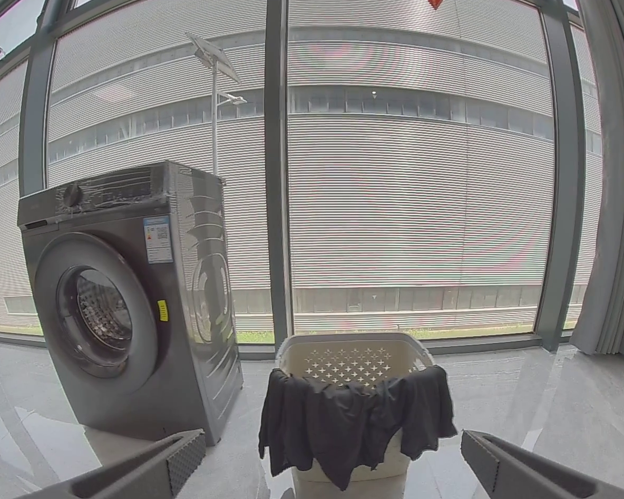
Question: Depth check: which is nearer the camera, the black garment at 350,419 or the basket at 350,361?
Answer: the black garment

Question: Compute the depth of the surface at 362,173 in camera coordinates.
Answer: roughly 1.219 m

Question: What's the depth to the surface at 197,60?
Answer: roughly 1.153 m

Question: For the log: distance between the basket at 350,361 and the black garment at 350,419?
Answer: roughly 0.285 m

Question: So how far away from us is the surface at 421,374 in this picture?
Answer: roughly 0.514 m

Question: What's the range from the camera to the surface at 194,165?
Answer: roughly 1.225 m

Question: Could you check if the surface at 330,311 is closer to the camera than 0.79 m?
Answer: no

